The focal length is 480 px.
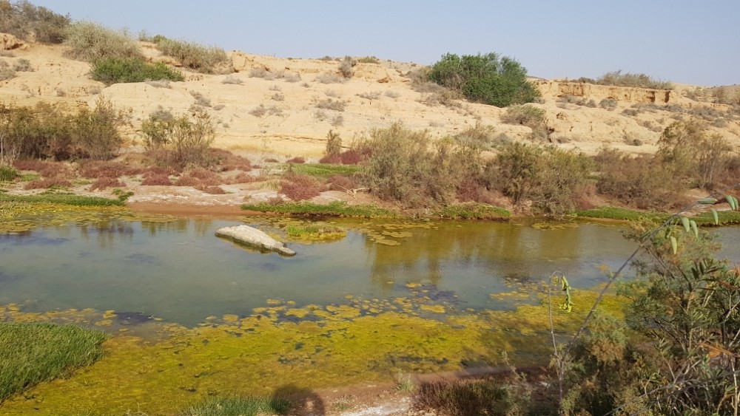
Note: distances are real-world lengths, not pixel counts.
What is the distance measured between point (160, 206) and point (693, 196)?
97.8 feet

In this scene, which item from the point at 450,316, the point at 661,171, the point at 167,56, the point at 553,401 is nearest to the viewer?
the point at 553,401

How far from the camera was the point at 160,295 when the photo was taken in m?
11.6

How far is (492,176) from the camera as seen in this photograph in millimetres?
25141

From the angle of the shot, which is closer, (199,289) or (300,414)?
(300,414)

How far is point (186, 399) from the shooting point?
7.42 meters

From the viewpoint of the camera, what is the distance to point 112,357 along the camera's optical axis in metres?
8.54

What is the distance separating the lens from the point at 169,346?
29.9 ft

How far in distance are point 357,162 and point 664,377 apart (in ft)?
90.9

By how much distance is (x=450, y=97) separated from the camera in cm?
4703

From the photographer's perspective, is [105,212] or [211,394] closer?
[211,394]

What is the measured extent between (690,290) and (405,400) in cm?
436

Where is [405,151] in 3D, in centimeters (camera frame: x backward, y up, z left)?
(-2428, 291, -183)

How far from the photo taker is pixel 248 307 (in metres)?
11.2

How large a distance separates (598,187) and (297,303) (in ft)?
73.9

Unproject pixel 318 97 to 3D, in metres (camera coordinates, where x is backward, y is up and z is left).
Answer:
(-42.72, 9.90, 4.62)

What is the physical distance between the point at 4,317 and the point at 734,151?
159ft

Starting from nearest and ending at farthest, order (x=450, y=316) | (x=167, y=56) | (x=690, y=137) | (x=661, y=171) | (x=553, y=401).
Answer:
(x=553, y=401) → (x=450, y=316) → (x=661, y=171) → (x=690, y=137) → (x=167, y=56)

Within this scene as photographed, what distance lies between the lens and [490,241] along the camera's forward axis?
19.0m

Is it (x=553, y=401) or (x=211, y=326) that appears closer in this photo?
(x=553, y=401)

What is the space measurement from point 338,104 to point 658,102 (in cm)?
4067

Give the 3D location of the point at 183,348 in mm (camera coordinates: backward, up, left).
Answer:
(-9078, -2682, 3564)

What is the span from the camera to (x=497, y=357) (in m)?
9.60
